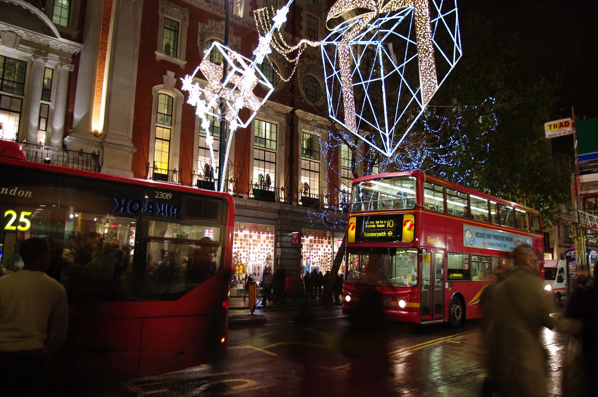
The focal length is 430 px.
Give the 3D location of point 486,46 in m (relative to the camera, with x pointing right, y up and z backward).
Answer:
(10.10, 8.18, -23.05)

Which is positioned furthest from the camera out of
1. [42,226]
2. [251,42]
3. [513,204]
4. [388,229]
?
[251,42]

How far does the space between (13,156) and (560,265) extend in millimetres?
27760

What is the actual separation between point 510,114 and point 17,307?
25921 millimetres

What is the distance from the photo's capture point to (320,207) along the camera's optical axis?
975 inches

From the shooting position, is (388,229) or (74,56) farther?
(74,56)

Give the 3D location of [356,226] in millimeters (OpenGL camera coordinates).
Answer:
(1677, -810, -12539)

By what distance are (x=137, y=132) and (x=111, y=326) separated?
14.8 m

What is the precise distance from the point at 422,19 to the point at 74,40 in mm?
14134

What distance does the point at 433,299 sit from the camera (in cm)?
1198

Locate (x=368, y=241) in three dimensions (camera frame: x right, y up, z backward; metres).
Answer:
(1.96, -1.21, -12.07)

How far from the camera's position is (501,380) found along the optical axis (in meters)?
3.62

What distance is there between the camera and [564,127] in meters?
18.1

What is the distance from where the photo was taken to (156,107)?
65.8ft

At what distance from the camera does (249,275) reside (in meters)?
21.8

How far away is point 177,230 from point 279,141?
1788 centimetres

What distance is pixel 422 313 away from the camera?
11.4 meters

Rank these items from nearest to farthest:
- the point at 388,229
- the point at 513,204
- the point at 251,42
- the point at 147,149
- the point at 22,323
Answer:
the point at 22,323, the point at 388,229, the point at 513,204, the point at 147,149, the point at 251,42

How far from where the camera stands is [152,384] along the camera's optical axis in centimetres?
641

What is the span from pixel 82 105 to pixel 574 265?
85.0 ft

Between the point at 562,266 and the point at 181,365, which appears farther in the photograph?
the point at 562,266

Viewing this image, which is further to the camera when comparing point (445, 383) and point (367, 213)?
point (367, 213)

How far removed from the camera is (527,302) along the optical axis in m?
3.60
